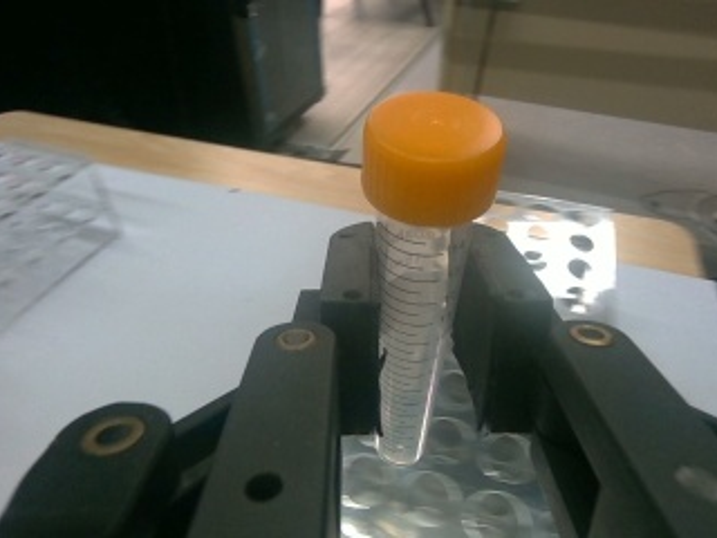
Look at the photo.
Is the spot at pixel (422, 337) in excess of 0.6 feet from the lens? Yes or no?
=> no
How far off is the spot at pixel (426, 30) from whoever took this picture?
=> 10.2 feet
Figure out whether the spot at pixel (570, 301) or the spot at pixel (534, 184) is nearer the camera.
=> the spot at pixel (570, 301)
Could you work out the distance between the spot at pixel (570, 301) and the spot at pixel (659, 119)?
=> 4.4 feet
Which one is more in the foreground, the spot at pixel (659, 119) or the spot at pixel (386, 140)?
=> the spot at pixel (386, 140)
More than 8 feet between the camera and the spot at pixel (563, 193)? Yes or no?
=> no
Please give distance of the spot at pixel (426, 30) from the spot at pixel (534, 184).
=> 6.2 feet
